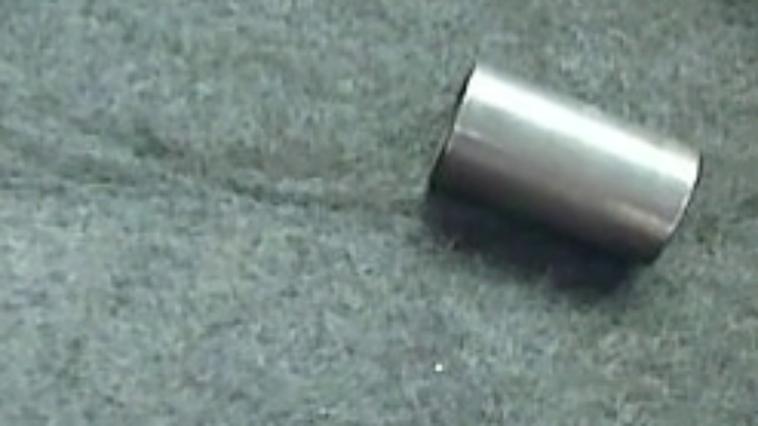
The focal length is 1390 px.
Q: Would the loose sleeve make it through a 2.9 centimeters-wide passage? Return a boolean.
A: True
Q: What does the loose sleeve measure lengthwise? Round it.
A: 3 centimeters
